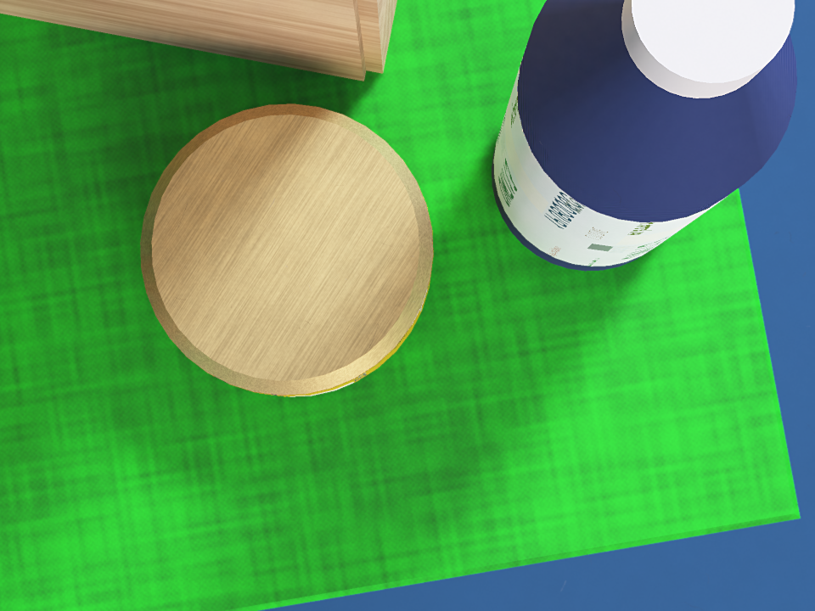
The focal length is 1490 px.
**Please report the distance between the lens and the bottle at pixel <638, 120>. A rough figure will do.**
Looks like 30 centimeters.

**Is the spot at pixel <374, 410> or the spot at pixel <575, 15> the nearer one?**
The spot at pixel <575, 15> is nearer.

**Give me the range from the camera to the can at pixel <287, 250>. A rough figure will do.**
Depth: 43 centimeters.

**Is the spot at pixel <799, 61> more distant from the camera than 57 centimeters? Return a boolean.**
true

**I'd like the distance from the camera to the spot at pixel <633, 364>. A rough figure will do.**
I'd estimate 46 centimeters.

**Estimate the distance that separates the can at pixel <287, 250> and the bottle at pixel <638, 120>. A rough figure will do.**
roughly 15 centimeters

**Which lies at a shorter distance from the camera: the spot at pixel <368, 35> or the spot at pixel <632, 156>?**
The spot at pixel <632, 156> is nearer the lens.

**In this picture, how far from the camera is the spot at pixel <401, 251>? A rough figure will do.**
The camera is 43 centimeters from the spot at pixel <401, 251>.

